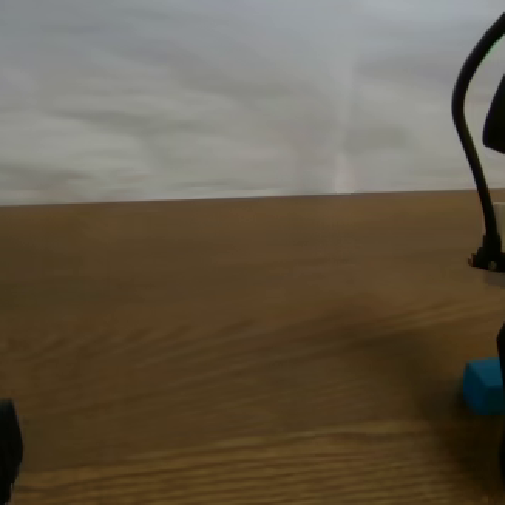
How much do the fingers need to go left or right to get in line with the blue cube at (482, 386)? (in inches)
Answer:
5.6 in right
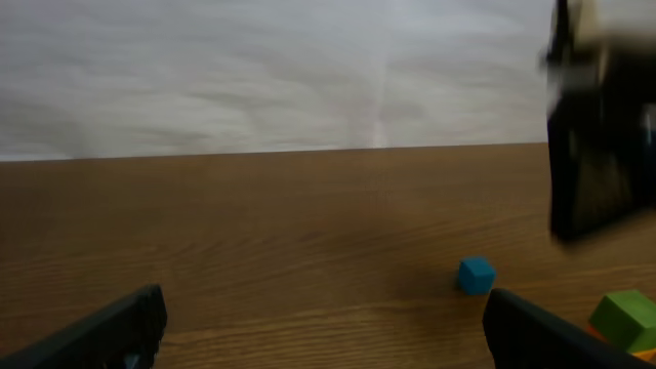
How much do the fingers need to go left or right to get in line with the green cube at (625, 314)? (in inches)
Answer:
7.4 in right
